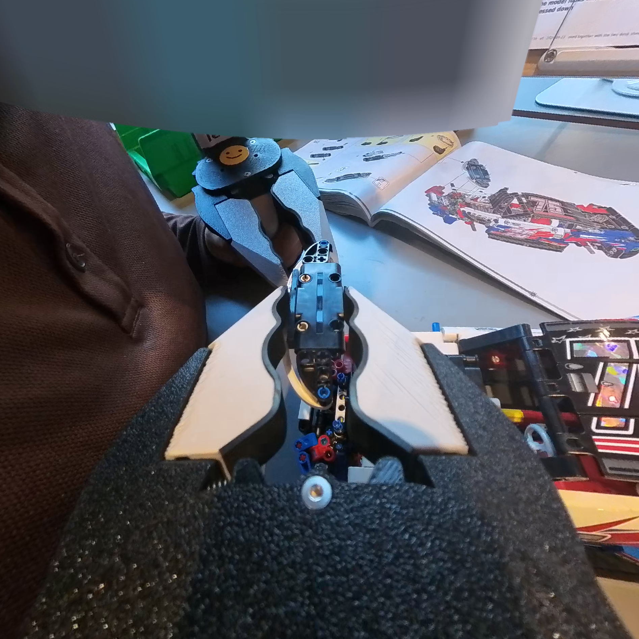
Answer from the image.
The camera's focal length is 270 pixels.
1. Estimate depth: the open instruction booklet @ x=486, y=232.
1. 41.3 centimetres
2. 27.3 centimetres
2.
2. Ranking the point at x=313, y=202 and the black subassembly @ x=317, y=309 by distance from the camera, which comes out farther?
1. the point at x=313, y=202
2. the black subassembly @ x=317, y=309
1.
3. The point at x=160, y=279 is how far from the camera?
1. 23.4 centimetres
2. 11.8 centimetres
1.
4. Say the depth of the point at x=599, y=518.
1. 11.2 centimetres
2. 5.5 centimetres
1.
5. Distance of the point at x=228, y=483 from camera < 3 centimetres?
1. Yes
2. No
2.
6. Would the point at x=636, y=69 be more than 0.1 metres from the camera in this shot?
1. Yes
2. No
1.
